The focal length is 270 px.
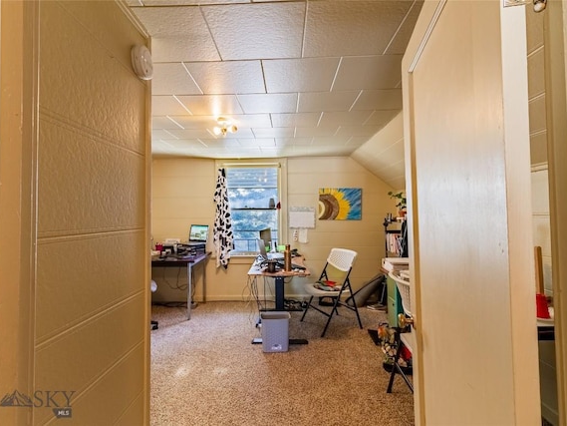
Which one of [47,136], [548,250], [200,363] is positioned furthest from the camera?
[200,363]

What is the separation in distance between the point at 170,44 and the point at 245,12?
0.46 meters

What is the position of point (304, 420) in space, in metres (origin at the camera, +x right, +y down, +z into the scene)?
(0.13, 1.33, 1.78)

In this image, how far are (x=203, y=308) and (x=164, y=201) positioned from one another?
1761mm

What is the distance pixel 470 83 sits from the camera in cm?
59

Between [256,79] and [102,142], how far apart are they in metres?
1.21

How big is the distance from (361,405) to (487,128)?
2.05m

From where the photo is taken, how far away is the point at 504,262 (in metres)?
0.50

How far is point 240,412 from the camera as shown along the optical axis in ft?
6.03

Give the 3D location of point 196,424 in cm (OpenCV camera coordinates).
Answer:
(-56, 135, 173)

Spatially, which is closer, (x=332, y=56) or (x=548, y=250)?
(x=548, y=250)

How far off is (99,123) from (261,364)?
2.30 m

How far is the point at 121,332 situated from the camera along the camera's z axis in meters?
0.99

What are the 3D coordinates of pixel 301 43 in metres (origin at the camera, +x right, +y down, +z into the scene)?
(0.09, -0.88, 1.43)

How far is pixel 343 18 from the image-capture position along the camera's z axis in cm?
126

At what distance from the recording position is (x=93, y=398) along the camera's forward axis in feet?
2.75

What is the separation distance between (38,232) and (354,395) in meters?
2.19

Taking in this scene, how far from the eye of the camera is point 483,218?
55 centimetres

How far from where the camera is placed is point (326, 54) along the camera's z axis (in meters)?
1.54

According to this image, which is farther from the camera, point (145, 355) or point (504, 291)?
point (145, 355)

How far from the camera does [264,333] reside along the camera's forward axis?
2.66 metres

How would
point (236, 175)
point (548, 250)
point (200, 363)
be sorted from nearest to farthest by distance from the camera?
point (548, 250), point (200, 363), point (236, 175)

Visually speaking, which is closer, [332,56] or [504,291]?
[504,291]
